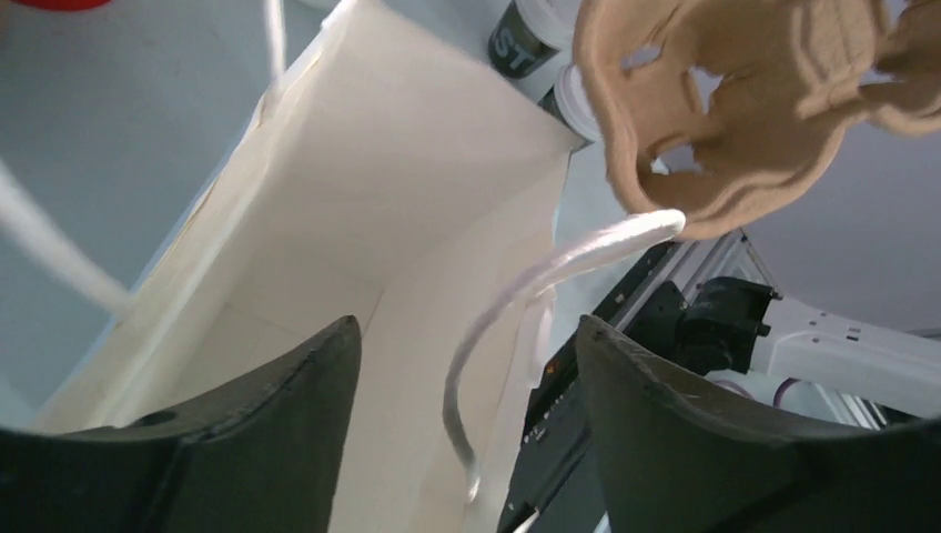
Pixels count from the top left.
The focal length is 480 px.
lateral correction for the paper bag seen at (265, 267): left
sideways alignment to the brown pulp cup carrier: 5 in to the right
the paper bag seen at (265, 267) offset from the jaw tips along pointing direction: 6 in
